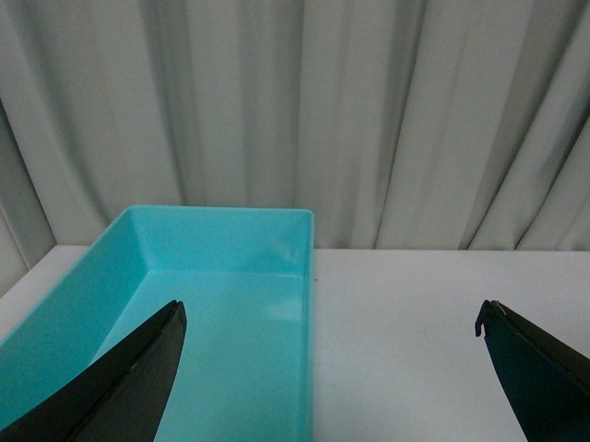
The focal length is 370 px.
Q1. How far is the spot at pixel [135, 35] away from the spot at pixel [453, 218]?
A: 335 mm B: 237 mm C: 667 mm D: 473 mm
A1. D

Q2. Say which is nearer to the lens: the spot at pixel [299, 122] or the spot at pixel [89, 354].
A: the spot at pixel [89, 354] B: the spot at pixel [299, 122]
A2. A

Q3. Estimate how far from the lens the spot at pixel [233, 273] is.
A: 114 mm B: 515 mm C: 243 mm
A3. B

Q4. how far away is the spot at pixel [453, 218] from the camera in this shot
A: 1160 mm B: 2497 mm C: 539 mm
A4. C

